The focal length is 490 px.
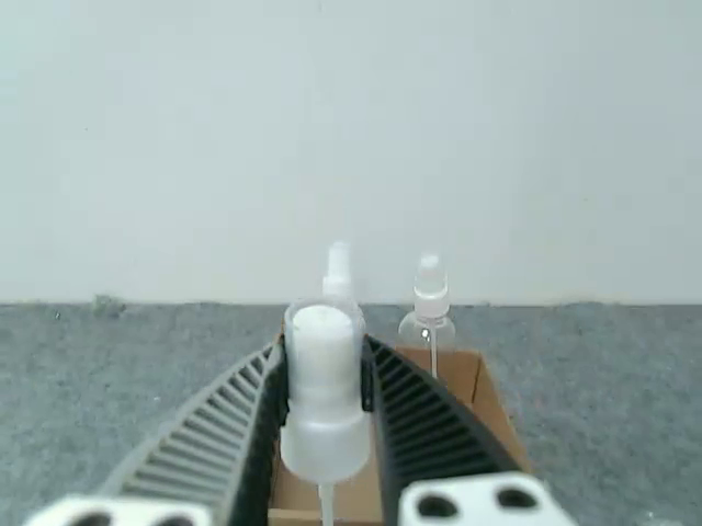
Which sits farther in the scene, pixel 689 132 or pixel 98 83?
pixel 689 132

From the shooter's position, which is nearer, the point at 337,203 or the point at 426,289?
the point at 426,289

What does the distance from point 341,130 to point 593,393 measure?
1.082 feet

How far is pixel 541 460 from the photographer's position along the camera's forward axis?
36.5cm

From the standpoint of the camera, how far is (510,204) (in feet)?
1.697

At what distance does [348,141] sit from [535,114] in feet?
0.597

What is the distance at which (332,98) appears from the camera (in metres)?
0.457

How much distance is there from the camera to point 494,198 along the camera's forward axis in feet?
1.684

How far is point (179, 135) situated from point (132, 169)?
58 millimetres

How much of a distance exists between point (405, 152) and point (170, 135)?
22.2 centimetres

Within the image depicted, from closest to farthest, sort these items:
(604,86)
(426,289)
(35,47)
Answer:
(426,289) → (35,47) → (604,86)

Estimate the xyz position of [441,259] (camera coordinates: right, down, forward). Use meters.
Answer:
(0.101, -0.006, 0.540)

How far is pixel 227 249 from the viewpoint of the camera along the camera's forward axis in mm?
515

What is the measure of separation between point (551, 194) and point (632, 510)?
0.989 ft

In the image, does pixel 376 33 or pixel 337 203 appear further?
pixel 337 203

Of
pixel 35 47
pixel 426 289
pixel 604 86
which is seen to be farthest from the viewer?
pixel 604 86

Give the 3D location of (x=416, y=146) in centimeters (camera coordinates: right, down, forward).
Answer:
(6.5, -11.6, 48.3)

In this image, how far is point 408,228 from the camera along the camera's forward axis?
1.708 feet

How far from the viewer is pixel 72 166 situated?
1.528 feet

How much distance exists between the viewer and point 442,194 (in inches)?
19.96

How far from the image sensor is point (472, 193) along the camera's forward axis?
509 millimetres

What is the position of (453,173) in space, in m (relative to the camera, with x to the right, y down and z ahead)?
(0.105, -0.092, 0.498)

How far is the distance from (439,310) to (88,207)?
0.361m
